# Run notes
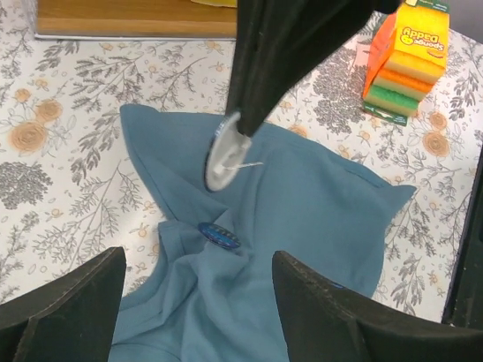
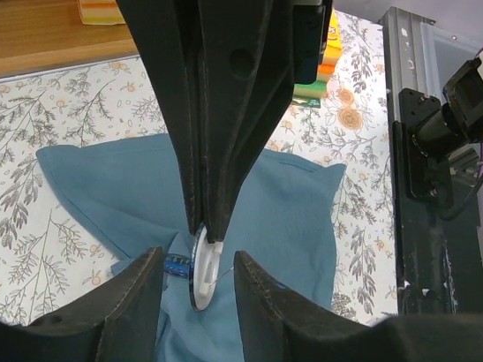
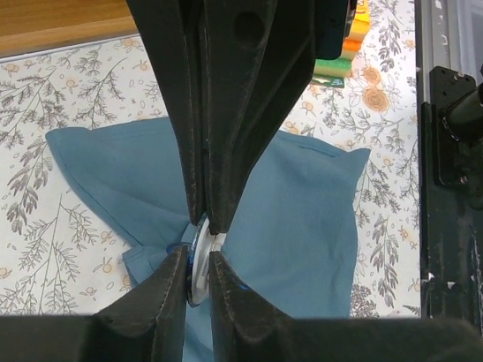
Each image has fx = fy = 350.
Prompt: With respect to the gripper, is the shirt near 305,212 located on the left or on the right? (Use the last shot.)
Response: Going by the photo, right.

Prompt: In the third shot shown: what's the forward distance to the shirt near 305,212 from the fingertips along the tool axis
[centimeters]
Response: 17.2 centimetres more.

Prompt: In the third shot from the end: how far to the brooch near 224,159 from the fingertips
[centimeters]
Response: 4.9 centimetres, roughly.

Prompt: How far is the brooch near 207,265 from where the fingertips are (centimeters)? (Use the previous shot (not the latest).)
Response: It's 0.8 centimetres.

